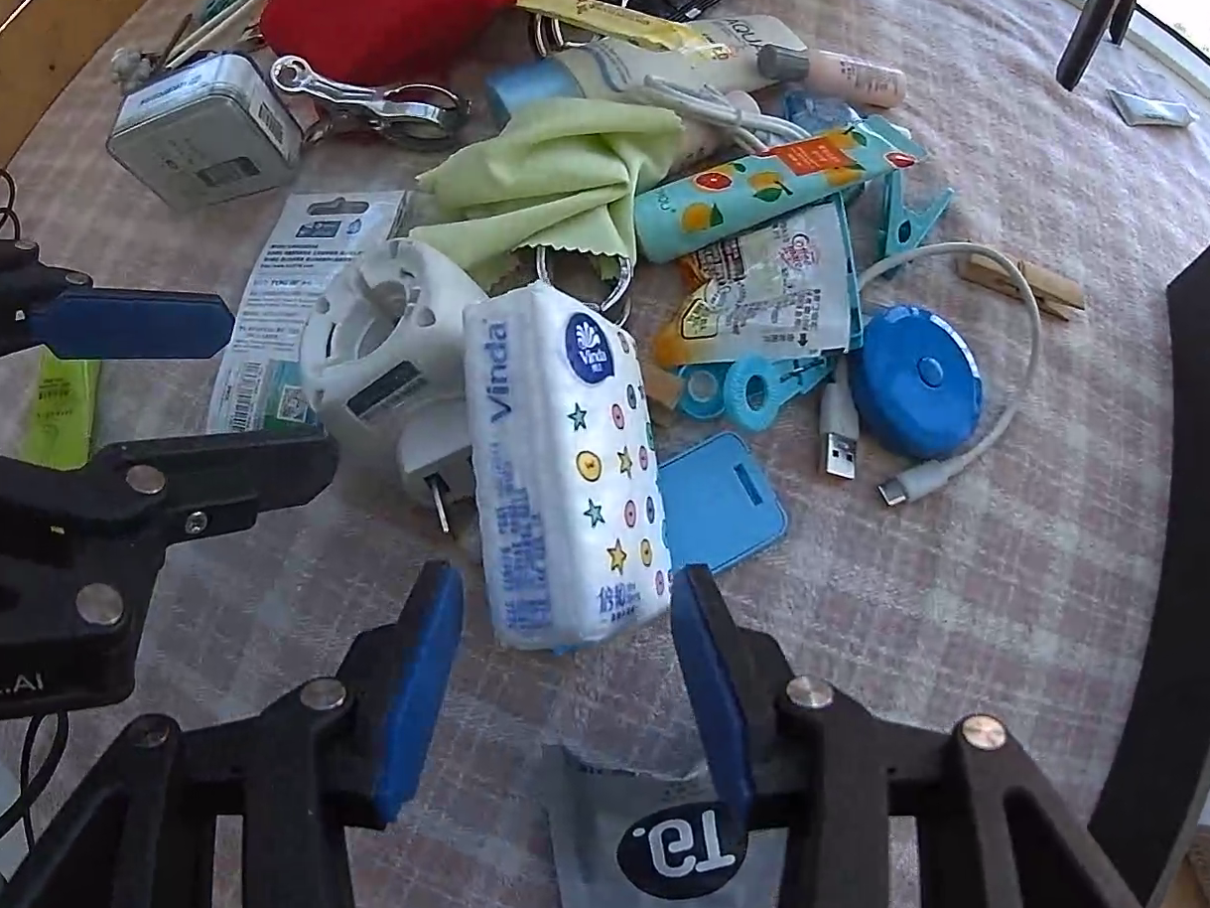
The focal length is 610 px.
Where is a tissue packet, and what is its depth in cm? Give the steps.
Position in the image: (560, 413)
Endpoints: (539, 282), (587, 644)
Span in the image = sqrt((587 - 539)**2 + (644 - 282)**2) = 365 px
Actual span ~ 7.4 cm
Distance = focal length * actual span / span in the image = 610 * 7.4 / 365 = 12.4 cm
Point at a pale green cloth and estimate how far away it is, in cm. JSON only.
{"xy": [560, 176], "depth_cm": 18.0}
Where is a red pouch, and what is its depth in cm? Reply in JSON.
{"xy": [377, 1], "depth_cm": 20.5}
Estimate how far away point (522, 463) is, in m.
0.122
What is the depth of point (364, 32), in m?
0.211
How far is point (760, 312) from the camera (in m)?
0.167
